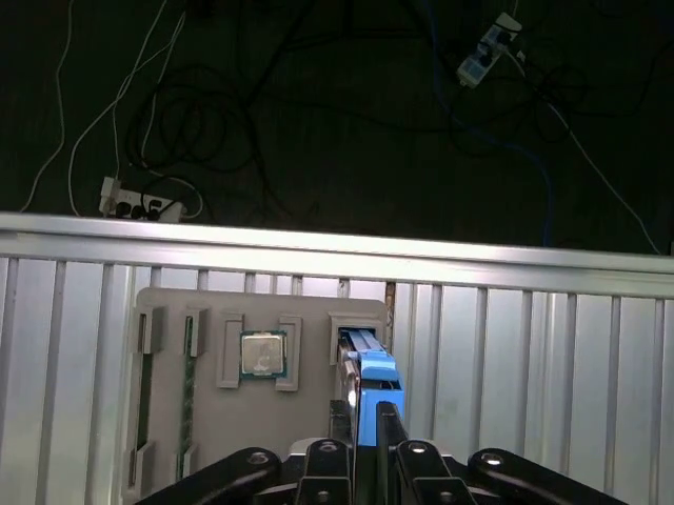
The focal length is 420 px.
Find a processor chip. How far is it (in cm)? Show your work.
Position in the image: (263, 347)
Endpoints: (263, 331), (263, 377)
Span in the image = 377 - 331 = 46 px
Physical span: about 3.6 cm
Distance from the camera = focal length * physical span / span in the image = 420 * 3.6 / 46 = 32.9 cm
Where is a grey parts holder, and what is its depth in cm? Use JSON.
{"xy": [197, 410], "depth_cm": 33.8}
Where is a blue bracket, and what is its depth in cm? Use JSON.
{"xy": [380, 378], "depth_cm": 18.9}
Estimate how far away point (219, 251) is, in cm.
35.2
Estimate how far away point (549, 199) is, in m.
1.200
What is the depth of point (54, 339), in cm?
34.4
